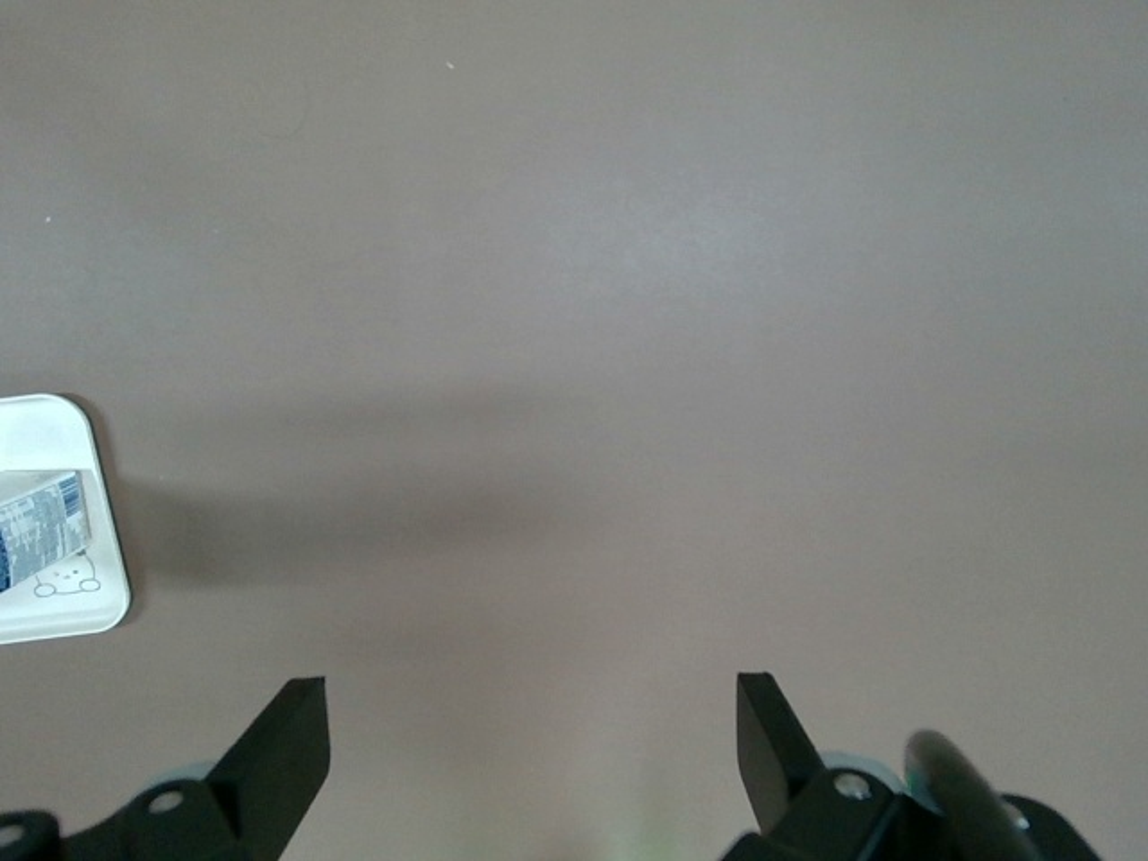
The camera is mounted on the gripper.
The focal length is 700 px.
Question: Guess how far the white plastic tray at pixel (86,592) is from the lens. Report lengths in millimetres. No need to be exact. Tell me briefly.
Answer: Maybe 624mm.

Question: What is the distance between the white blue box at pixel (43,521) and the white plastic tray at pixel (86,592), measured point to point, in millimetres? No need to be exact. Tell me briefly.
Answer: Roughly 99mm in a straight line.

